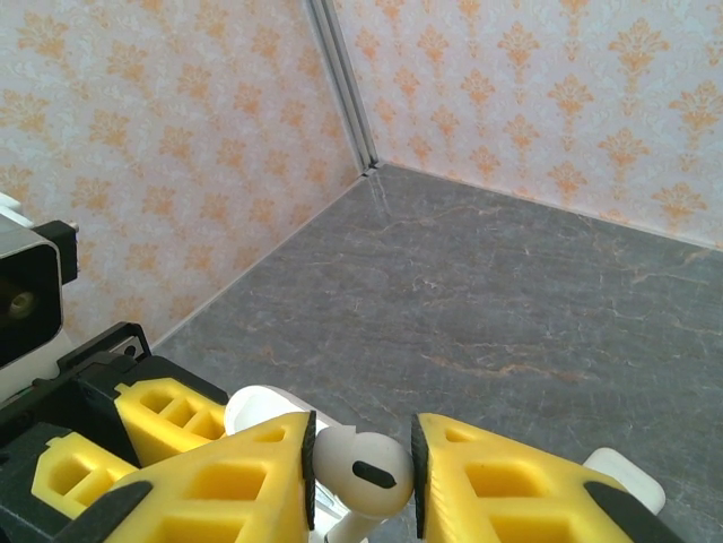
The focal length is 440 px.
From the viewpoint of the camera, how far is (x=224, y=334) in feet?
2.171

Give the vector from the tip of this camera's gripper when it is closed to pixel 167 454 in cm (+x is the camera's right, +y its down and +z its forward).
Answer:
(-6.8, 2.9, 5.7)

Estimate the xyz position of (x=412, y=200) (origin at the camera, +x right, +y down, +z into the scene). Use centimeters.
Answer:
(8.2, -11.7, 77.3)

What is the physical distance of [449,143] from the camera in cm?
76.8

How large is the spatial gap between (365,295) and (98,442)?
476 millimetres

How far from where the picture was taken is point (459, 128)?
0.733m

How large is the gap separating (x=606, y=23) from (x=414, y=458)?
56.5 centimetres

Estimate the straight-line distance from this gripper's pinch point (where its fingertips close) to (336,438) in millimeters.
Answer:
9

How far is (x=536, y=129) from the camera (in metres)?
0.630

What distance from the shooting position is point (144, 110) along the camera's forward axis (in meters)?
0.639

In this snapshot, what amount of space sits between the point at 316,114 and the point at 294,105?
5.4 centimetres

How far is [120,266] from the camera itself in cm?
68.9

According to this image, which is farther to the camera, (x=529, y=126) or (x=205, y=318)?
(x=205, y=318)

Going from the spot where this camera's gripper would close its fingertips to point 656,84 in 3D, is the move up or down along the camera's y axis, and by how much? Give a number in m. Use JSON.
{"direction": "up", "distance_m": 0.240}

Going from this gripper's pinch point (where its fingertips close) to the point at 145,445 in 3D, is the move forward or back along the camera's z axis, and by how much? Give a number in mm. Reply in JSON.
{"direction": "forward", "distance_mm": 61}

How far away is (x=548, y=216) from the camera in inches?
25.53

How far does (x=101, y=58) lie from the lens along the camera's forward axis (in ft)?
1.913

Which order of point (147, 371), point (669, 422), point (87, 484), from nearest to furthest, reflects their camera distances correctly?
point (87, 484)
point (147, 371)
point (669, 422)

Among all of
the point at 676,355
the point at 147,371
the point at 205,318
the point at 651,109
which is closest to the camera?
the point at 147,371

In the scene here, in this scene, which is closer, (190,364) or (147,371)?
(147,371)

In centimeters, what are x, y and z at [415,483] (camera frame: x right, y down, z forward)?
(1.0, 4.4, 9.0)

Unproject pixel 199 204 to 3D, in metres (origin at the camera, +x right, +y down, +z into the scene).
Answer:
(-0.282, -0.107, 0.745)

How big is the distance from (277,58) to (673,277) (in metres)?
0.677

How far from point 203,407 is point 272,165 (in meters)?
0.709

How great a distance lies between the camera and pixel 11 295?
13.0 cm

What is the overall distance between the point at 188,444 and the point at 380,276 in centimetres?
52.0

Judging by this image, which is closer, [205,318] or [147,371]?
[147,371]
